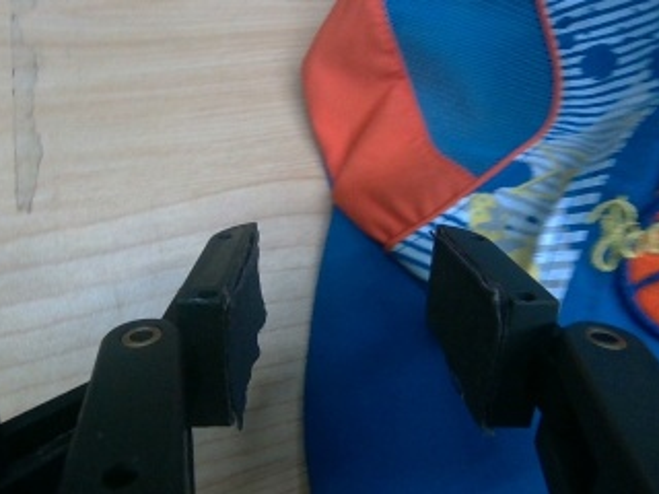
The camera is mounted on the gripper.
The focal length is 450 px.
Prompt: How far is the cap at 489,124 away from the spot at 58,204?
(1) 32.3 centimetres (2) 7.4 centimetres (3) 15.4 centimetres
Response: 3

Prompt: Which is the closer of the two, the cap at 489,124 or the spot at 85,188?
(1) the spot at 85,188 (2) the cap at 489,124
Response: 1

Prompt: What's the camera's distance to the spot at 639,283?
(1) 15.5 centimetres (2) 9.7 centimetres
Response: 1

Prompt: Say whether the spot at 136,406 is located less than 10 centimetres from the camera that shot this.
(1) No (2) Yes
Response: 2

